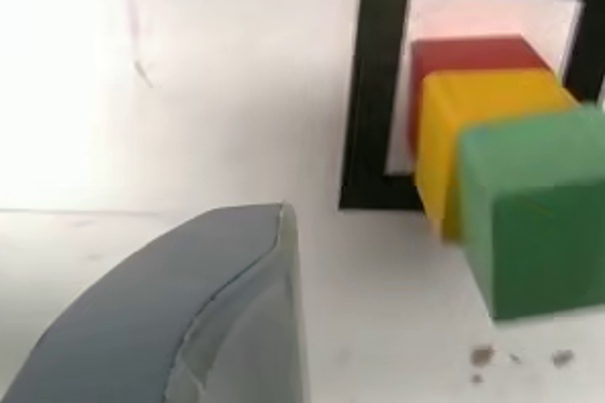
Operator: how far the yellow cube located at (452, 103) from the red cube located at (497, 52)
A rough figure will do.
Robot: 5 centimeters
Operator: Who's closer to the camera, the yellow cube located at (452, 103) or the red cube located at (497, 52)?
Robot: the yellow cube
